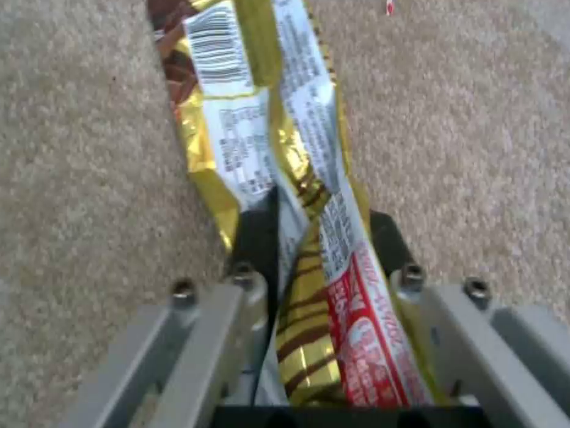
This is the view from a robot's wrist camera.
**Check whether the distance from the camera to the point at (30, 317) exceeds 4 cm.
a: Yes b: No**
a

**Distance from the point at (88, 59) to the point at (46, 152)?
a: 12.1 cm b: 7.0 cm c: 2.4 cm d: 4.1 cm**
d

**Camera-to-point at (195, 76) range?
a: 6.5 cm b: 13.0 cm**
b

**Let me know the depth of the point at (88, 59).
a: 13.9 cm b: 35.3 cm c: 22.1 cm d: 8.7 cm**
a

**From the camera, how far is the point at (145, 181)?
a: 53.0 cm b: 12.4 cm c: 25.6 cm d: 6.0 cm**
b

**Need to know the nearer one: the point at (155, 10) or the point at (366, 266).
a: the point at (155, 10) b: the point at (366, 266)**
b

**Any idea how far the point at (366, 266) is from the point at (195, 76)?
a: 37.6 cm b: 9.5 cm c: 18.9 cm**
b

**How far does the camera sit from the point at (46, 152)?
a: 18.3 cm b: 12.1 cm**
b

